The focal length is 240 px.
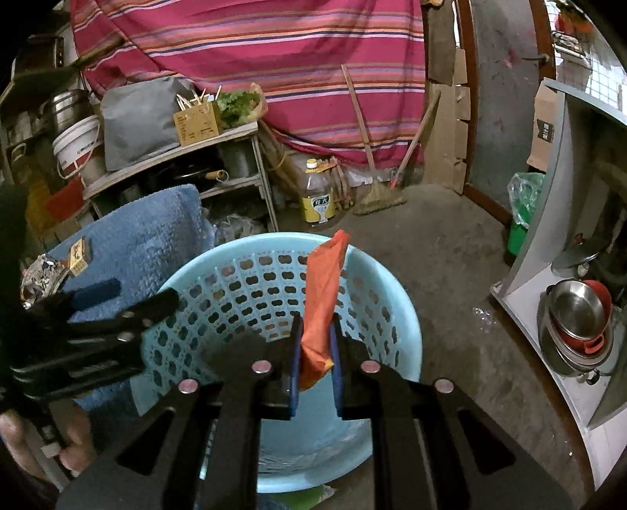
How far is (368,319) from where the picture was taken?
0.247 metres

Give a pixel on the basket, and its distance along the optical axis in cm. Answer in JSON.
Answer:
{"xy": [396, 314], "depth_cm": 19.0}

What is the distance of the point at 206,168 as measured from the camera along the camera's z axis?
797 mm

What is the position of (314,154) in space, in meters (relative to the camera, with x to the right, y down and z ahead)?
(-0.003, -0.547, 1.200)

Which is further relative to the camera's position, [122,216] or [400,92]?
[400,92]

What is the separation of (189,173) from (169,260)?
60.4cm

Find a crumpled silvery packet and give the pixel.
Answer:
[41, 275]

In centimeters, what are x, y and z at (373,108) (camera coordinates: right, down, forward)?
(32.1, -81.1, 110.7)

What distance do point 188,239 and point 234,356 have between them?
0.739 ft

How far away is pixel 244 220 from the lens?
40.40 inches

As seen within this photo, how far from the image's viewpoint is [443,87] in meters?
1.029

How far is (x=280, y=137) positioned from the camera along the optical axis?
1.097 metres

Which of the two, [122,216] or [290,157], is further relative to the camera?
[290,157]

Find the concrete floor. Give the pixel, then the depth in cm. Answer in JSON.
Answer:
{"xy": [443, 255], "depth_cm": 93.8}

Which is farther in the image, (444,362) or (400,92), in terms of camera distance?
(400,92)

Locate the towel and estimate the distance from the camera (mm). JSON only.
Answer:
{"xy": [149, 235], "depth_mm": 318}

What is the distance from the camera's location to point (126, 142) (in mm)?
662

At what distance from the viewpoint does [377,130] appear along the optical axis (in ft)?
3.884

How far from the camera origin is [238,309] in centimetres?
30.4

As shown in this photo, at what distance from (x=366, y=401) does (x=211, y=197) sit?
1.097 m

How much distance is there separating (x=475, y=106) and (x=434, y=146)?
40.1 centimetres
